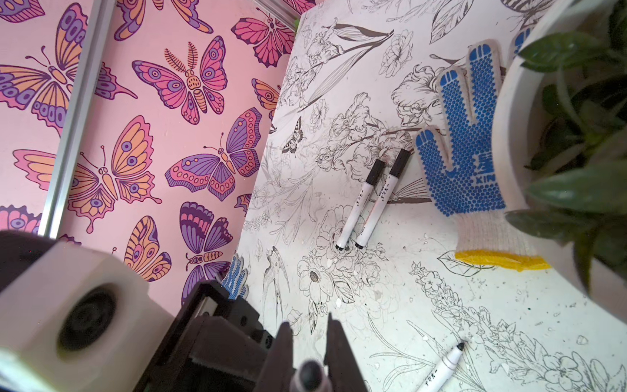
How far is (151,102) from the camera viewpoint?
57.0 centimetres

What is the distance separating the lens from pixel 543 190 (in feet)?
0.233

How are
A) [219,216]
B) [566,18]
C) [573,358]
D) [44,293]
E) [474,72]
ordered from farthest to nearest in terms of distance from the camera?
[219,216], [474,72], [573,358], [566,18], [44,293]

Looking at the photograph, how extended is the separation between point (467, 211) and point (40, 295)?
29.8cm

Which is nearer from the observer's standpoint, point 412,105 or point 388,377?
point 388,377

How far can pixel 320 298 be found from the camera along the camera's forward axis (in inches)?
15.83

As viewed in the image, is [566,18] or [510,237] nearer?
[566,18]

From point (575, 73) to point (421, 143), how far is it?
201mm

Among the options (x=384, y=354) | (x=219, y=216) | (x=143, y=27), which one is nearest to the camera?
(x=384, y=354)

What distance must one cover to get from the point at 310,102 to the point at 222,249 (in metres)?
0.480

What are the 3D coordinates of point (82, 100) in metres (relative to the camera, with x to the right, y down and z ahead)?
(-0.459, -0.177, 0.486)

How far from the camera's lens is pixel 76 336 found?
77 mm

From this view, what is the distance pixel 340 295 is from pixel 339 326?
0.300 meters

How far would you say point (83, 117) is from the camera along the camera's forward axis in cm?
49.2

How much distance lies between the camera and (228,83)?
652 millimetres

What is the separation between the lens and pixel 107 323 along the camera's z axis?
0.086 m

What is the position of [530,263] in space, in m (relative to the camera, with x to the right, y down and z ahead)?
(0.175, 0.051, 0.206)

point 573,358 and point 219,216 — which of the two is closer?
point 573,358

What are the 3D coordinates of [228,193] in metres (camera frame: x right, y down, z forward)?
(-0.246, -0.008, 0.718)

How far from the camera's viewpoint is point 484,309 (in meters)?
0.235

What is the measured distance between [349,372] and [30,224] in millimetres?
739

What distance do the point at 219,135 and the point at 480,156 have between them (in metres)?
0.601

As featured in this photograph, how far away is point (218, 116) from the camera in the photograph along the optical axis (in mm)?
656
